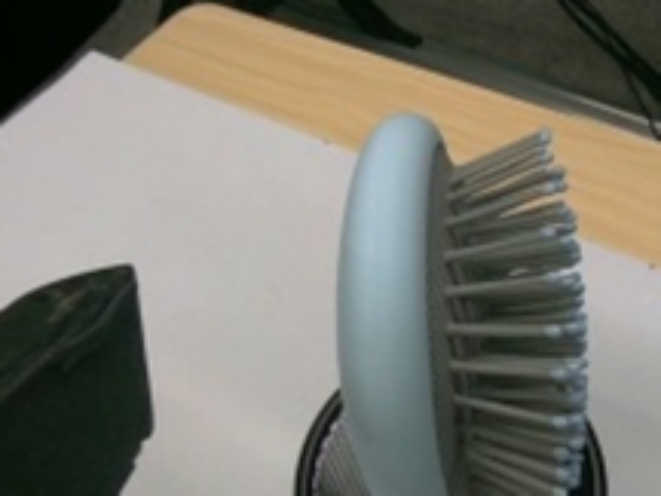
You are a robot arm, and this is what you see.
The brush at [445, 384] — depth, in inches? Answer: Around 4.9 inches.
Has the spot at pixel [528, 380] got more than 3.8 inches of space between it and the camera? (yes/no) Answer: yes
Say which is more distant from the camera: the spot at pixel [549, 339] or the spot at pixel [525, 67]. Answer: The more distant is the spot at pixel [525, 67].
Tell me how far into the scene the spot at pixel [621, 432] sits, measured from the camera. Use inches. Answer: The depth is 12.0 inches.
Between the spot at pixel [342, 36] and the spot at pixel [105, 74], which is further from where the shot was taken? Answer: My answer is the spot at pixel [342, 36].
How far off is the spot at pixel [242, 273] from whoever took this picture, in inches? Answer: Close to 15.6 inches.
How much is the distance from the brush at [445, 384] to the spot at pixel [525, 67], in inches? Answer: Approximately 53.7 inches.
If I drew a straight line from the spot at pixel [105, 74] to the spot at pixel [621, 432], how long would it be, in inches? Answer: 15.7 inches
